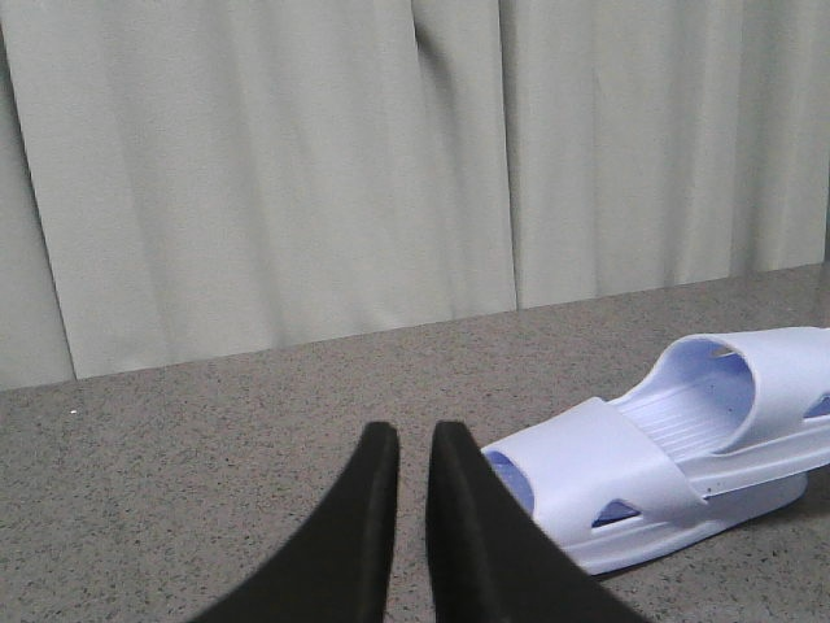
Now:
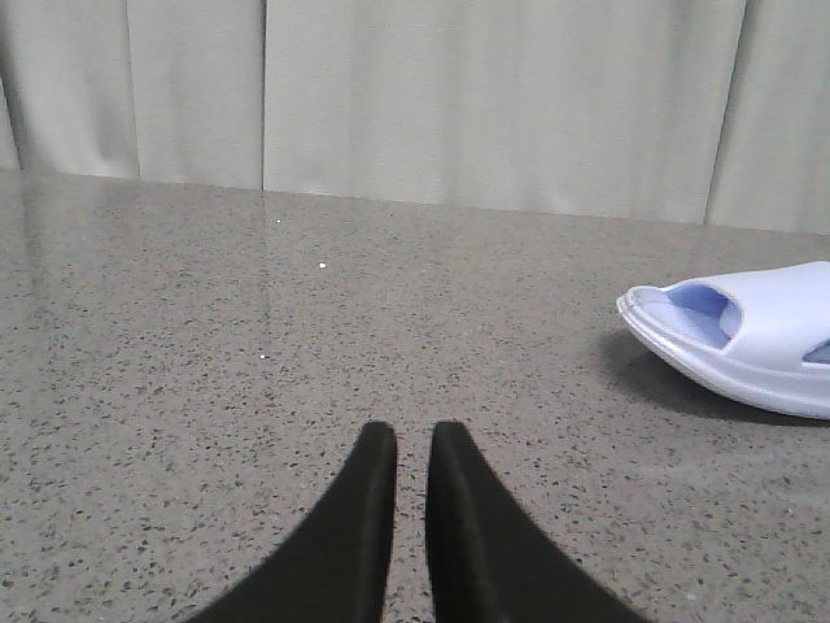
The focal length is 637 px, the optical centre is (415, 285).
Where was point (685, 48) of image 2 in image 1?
[463, 166]
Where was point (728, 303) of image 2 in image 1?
[525, 472]
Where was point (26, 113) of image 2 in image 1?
out of view
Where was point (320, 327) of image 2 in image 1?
[147, 586]
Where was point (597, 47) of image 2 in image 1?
[385, 178]
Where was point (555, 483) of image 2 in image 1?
out of view
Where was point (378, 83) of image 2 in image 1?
[177, 250]
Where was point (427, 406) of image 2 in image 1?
out of view
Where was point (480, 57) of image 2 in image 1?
[277, 206]
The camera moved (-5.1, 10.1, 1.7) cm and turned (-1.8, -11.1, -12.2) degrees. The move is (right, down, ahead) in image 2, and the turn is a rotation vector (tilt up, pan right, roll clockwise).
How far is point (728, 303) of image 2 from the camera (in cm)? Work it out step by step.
Match in image 1: (525, 472)
Lens distortion: small
Without the rotation = (525, 472) rotated by (1.8, 11.1, 12.2) degrees = (613, 492)
Parallax in y = 492 - 303 = 189 px
Pixels from centre = 492 - 285 = 207 px
Depth = (focal length * move down - pixels from centre * move ahead) / parallax = (637 * 10.1 - 207 * 1.7) / 189 = (6433.7 - 351.9) / 189 = 6081.8 / 189 = 32.2 cm
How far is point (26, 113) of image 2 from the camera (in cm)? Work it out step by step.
Match in image 1: out of view, so can't triangulate
Depth by eye ≈ 58.7 cm
